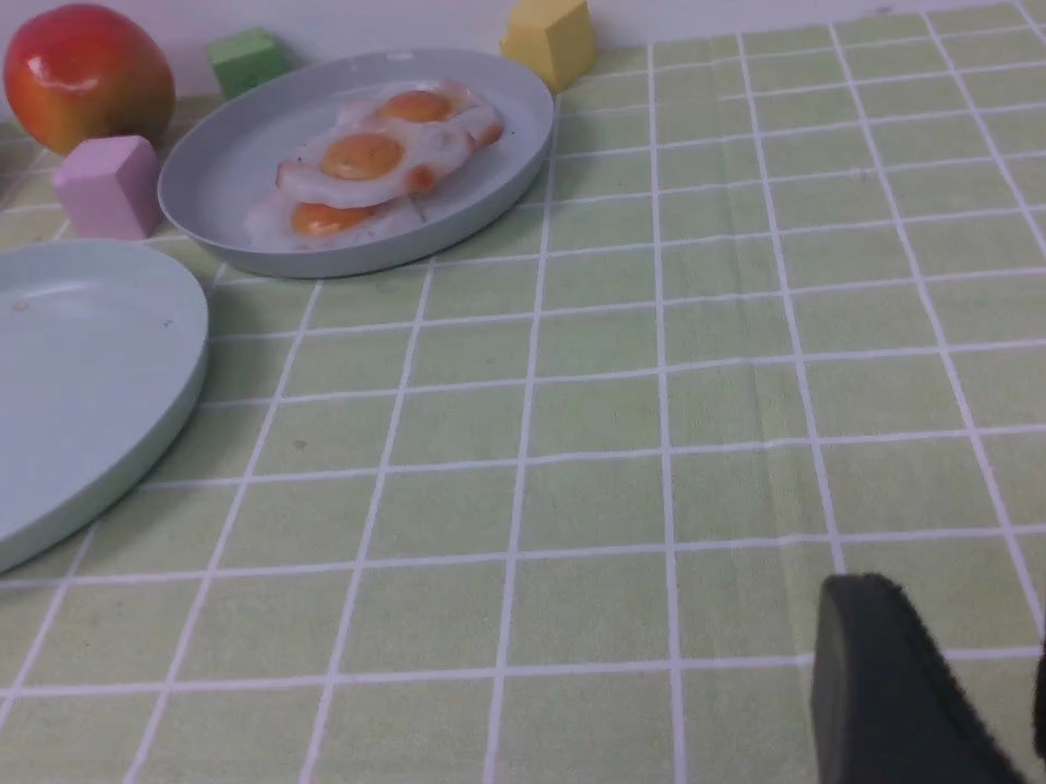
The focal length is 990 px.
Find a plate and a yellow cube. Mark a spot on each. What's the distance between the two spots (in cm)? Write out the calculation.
Plate: pixel (218, 170), depth ~ 49.3 cm
Yellow cube: pixel (547, 41), depth ~ 50.2 cm
Offset across the image ~ 17.7 cm
Depth offset = 50.2 - 49.3 = 0.9 cm
Total distance = sqrt(offset across the image**2 + depth offset**2) = sqrt(17.7**2 + 0.9**2) = 17.7 cm
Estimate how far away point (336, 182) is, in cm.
43.9
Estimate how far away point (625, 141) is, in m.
0.474
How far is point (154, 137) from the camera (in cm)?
51.5
